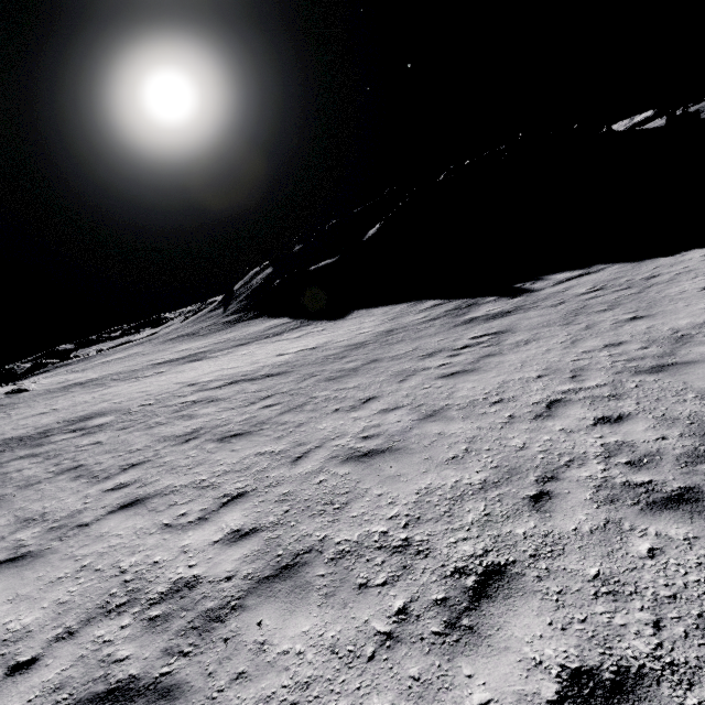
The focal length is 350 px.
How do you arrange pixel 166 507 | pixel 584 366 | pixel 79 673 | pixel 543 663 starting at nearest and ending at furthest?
pixel 543 663
pixel 79 673
pixel 166 507
pixel 584 366

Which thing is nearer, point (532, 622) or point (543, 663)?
point (543, 663)

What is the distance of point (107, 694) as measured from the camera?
3.13m

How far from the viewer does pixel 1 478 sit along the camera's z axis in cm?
969

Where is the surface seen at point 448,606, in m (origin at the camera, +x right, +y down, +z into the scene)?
(0.87, 2.29, 3.18)

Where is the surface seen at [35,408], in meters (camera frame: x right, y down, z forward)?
(-18.35, 3.22, 20.42)

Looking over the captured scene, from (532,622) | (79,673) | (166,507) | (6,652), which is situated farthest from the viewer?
(166,507)

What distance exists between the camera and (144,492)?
6.86 meters

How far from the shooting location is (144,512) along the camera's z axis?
6.11 meters

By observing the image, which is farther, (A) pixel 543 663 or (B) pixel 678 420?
(B) pixel 678 420

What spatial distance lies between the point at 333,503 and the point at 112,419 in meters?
12.4

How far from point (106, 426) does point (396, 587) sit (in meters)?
13.0

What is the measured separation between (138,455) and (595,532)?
31.7 feet

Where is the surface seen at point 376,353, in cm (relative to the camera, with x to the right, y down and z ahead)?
(95, 2, 1411)

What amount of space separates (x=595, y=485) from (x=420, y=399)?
4.26 meters

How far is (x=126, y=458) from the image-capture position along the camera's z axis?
898 cm

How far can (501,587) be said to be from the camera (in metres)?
3.23

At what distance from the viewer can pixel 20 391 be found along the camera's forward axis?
26.5 meters

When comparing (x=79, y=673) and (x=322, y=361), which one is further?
(x=322, y=361)

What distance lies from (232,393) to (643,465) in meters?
11.9

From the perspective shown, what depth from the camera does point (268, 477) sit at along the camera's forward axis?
6301 millimetres

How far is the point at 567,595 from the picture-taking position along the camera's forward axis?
302cm

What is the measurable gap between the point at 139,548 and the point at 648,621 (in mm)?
5959
